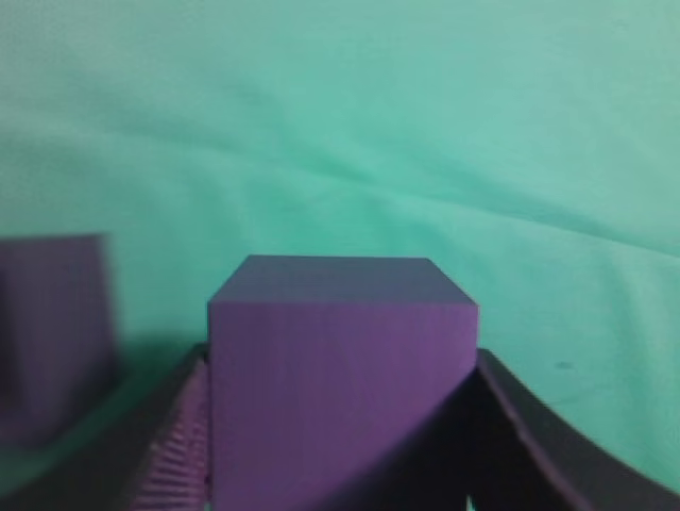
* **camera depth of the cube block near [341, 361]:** 9.8 centimeters
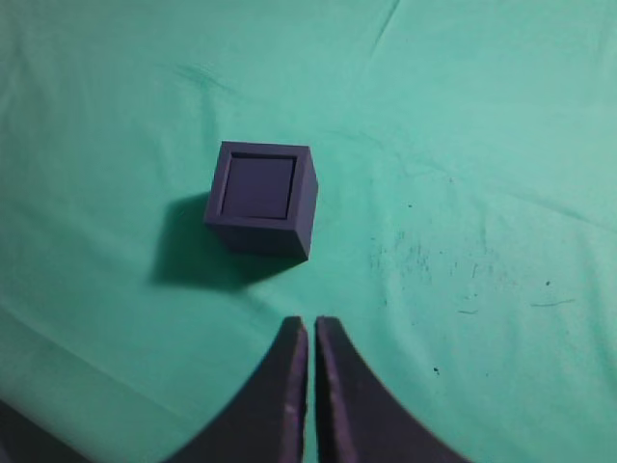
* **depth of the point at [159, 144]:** 53.5 centimeters
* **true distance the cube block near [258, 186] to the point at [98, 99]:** 29.2 centimeters
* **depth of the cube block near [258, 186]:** 40.4 centimeters
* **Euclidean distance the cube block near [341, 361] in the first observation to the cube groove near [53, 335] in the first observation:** 15.3 centimeters
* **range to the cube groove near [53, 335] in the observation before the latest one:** 20.2 centimeters
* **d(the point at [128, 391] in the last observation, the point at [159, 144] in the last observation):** 26.0 centimeters
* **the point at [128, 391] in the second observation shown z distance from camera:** 43.2 centimeters
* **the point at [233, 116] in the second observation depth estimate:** 53.5 centimeters
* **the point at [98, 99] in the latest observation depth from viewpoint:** 57.3 centimeters
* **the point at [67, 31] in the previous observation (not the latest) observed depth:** 26.3 centimeters
